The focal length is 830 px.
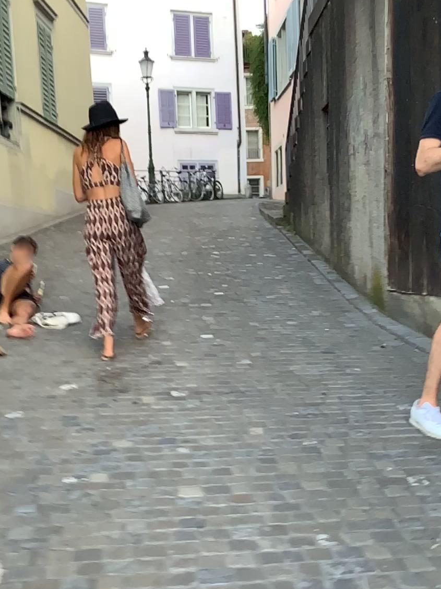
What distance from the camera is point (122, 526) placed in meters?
2.93

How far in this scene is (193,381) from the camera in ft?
15.4

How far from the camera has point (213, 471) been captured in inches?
136

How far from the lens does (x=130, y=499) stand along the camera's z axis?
3.19m

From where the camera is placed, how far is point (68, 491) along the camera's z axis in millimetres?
3263

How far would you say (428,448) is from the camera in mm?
3731

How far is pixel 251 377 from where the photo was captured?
4.78m

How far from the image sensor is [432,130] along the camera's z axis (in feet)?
13.1
